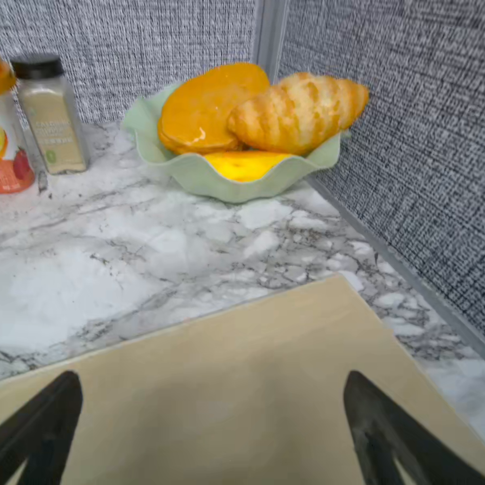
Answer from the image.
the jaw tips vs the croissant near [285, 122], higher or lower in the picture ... lower
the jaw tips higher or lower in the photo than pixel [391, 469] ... higher
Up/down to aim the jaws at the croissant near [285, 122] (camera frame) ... up
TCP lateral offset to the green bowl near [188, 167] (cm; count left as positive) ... 2
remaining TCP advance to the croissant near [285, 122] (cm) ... 21
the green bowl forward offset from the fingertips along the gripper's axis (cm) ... 17
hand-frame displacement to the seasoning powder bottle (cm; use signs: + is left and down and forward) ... (16, -8, 23)
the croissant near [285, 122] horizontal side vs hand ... right
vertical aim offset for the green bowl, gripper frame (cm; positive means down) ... -3
